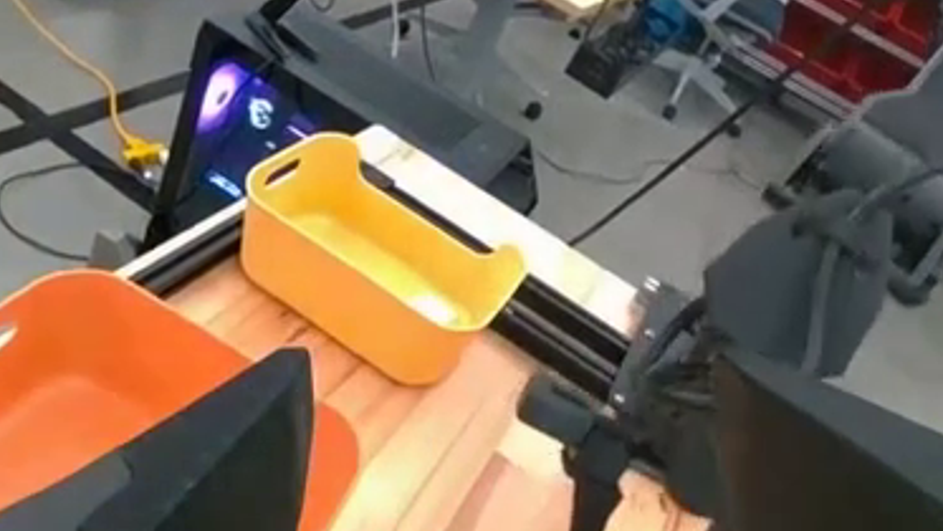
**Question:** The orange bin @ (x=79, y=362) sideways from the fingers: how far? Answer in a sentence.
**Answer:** Relative to the jaws, the side-to-side position of the orange bin @ (x=79, y=362) is 22.6 centimetres to the left.

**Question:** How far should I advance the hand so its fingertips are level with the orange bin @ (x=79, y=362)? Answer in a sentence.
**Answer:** Ignoring sideways offset, the orange bin @ (x=79, y=362) is ahead of the fingertips along the tool axis by 33.0 centimetres.

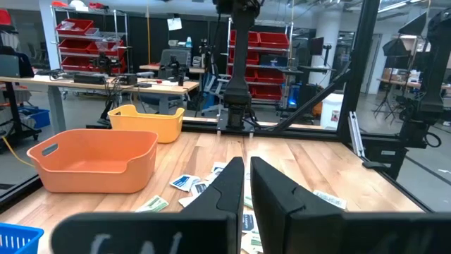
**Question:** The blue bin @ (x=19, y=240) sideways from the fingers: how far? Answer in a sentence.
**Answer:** Relative to the jaws, the side-to-side position of the blue bin @ (x=19, y=240) is 24.5 centimetres to the left.

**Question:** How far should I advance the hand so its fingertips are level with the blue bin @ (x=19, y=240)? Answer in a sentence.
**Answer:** Ignoring sideways offset, the blue bin @ (x=19, y=240) is ahead of the fingertips along the tool axis by 10.0 centimetres.

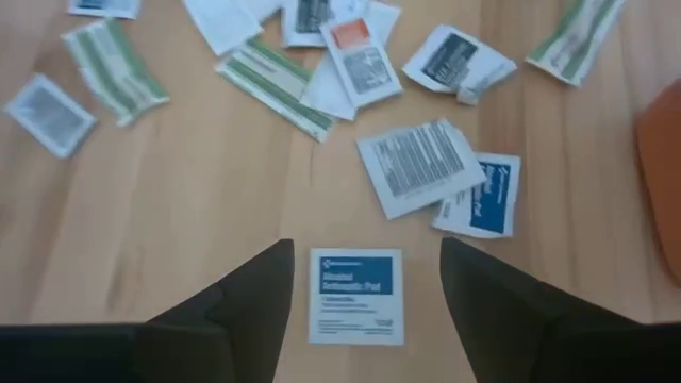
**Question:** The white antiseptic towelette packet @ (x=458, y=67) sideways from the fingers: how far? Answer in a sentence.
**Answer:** Relative to the jaws, the side-to-side position of the white antiseptic towelette packet @ (x=458, y=67) is 6.3 centimetres to the right.

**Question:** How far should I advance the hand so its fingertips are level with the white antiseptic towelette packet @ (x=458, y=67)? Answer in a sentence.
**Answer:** Ignoring sideways offset, the white antiseptic towelette packet @ (x=458, y=67) is ahead of the fingertips along the tool axis by 12.8 centimetres.

